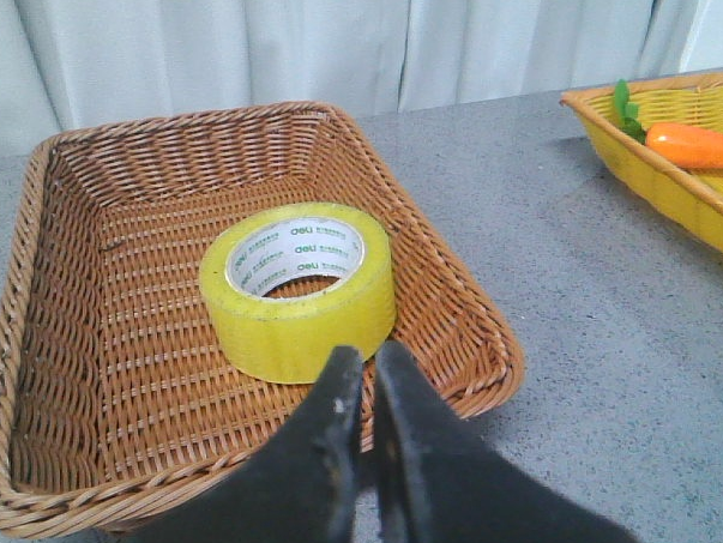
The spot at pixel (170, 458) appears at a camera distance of 30.0 centimeters.
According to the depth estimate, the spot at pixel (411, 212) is 37.9 centimeters from the camera.
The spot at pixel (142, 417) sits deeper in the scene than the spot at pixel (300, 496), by 25.6 centimeters.
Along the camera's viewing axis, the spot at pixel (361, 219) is 35.8 centimeters out.
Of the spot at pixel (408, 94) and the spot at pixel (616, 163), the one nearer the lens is the spot at pixel (616, 163).
